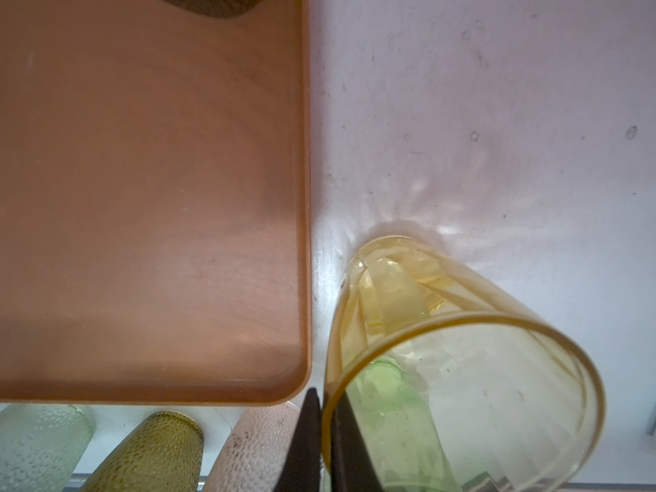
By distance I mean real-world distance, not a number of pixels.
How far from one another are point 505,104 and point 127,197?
195 millimetres

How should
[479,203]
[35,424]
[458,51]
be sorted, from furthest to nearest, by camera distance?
[35,424] > [479,203] > [458,51]

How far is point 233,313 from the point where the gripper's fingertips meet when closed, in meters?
0.093

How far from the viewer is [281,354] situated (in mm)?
181

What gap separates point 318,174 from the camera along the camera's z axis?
0.471ft

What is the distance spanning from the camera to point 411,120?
13.6 cm

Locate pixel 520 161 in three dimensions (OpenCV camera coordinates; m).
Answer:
(0.099, -0.041, 0.144)

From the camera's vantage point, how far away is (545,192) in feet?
0.490

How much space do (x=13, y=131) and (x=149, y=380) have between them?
0.505ft

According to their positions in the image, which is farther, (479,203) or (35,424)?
(35,424)

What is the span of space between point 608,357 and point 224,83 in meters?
0.278

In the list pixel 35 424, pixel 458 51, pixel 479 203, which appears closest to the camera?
pixel 458 51

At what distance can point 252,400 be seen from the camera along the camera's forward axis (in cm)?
18.4

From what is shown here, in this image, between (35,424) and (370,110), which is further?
(35,424)

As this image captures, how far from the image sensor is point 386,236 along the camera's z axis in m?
0.156

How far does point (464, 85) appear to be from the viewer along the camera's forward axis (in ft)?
0.431

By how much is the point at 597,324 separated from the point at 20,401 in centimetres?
38.1

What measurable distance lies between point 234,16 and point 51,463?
0.266 metres

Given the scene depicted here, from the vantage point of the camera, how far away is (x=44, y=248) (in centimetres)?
15.2

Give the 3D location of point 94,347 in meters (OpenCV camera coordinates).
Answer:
(-0.153, 0.063, 0.177)

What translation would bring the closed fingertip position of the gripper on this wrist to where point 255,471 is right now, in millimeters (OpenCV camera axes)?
(-35, 63, 53)

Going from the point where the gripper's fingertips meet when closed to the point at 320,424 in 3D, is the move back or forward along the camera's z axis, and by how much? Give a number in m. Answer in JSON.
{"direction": "back", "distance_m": 0.018}

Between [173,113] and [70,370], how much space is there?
0.181 m

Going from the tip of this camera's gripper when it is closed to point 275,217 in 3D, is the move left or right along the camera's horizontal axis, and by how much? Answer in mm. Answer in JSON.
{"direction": "left", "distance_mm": 25}

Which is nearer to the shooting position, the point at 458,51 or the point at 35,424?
the point at 458,51

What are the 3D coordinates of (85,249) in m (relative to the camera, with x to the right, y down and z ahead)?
(-0.137, 0.002, 0.153)

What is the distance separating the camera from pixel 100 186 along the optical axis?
0.141 meters
